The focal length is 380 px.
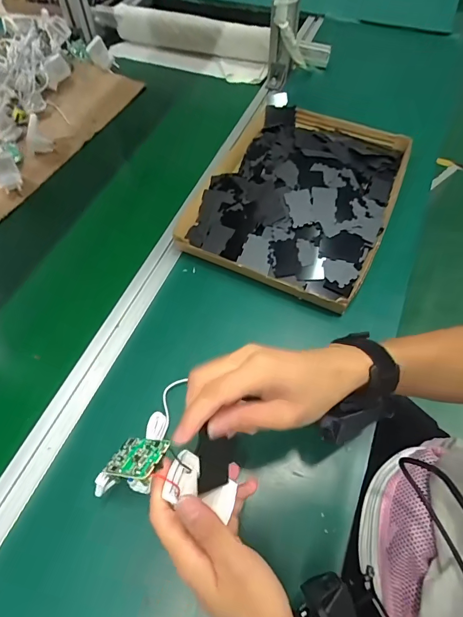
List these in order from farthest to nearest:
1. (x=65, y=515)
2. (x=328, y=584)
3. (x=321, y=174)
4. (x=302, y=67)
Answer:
1. (x=302, y=67)
2. (x=321, y=174)
3. (x=65, y=515)
4. (x=328, y=584)

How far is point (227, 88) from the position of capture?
79.9 cm

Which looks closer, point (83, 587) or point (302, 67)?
point (83, 587)

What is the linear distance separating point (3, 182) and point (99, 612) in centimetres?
59.6

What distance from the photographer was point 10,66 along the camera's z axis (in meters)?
0.69

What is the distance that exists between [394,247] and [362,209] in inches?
53.63

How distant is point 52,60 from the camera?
693 millimetres

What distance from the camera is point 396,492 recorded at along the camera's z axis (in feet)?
1.46

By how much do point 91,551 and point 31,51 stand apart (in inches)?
32.81

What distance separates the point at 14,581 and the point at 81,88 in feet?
2.69

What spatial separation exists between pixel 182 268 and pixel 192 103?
58.9cm

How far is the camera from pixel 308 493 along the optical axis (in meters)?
0.38

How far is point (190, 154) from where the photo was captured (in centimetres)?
110.1

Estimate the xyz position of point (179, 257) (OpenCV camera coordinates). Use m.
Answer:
(-0.071, -0.069, 0.518)

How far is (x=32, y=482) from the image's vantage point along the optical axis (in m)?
0.38

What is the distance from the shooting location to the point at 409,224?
1.75m

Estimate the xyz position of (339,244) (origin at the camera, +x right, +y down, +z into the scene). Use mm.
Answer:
(143, -84, 500)

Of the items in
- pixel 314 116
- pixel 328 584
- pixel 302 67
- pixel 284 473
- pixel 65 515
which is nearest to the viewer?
pixel 328 584

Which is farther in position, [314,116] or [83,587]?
[314,116]

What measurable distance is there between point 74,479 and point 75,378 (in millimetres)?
122

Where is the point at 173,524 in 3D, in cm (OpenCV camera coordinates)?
(-4.0, 15.0, 26.2)

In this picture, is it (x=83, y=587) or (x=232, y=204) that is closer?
(x=83, y=587)

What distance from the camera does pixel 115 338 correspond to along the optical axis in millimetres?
478
